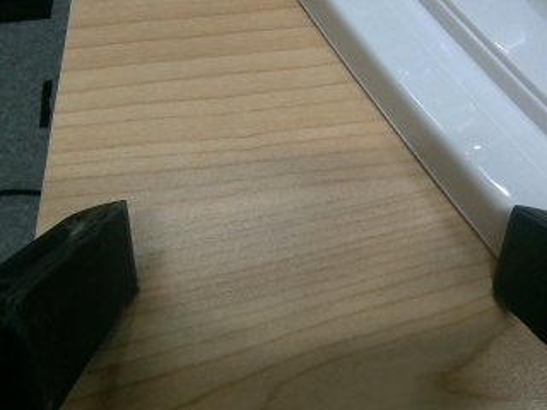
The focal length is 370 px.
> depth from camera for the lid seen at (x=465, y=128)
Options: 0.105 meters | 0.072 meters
0.105 meters
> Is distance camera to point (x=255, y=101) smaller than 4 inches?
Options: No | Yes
No
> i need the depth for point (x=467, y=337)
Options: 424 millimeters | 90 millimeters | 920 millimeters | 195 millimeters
90 millimeters
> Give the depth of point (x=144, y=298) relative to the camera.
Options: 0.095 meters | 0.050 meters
0.095 meters
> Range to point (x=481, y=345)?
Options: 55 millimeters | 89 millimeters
89 millimeters
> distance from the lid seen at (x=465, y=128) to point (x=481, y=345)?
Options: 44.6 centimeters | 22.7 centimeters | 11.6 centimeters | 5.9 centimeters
5.9 centimeters
